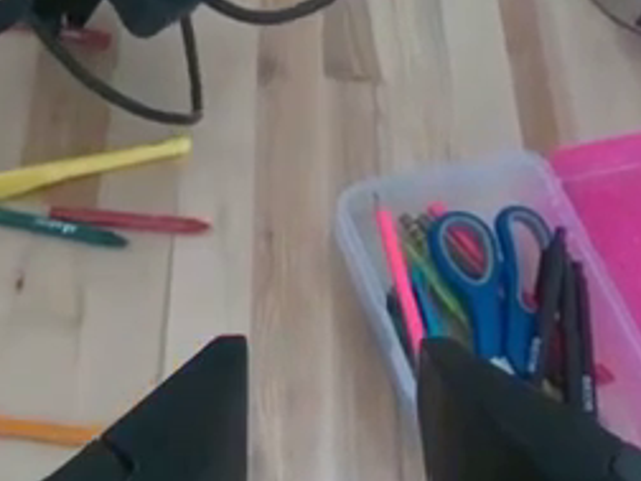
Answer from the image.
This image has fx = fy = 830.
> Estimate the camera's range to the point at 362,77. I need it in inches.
approximately 21.4 in
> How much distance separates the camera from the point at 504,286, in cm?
approximately 46.1 cm
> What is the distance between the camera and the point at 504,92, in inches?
approximately 22.2 in
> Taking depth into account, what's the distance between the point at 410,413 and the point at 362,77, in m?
approximately 0.225 m
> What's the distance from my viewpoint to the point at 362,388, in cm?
approximately 43.6 cm
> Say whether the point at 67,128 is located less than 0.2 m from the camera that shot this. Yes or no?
no
